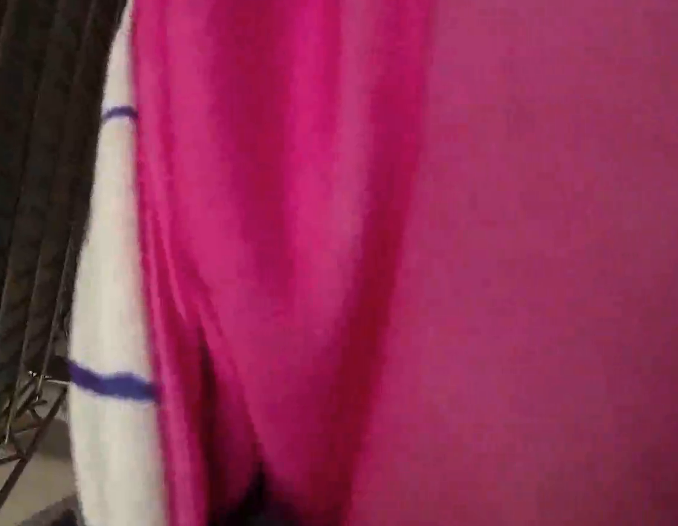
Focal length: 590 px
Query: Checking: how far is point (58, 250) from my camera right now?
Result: 43.3 cm
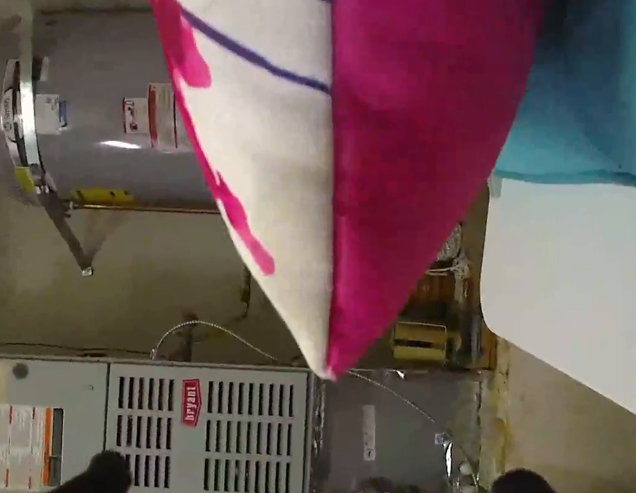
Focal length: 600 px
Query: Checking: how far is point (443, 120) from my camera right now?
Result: 14.9 cm
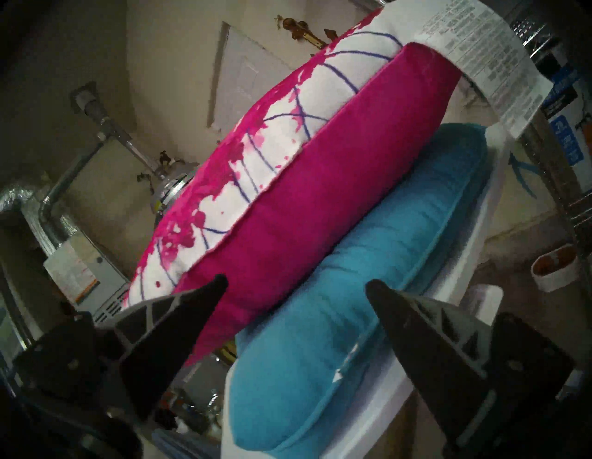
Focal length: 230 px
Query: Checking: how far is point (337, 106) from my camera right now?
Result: 14.4 cm
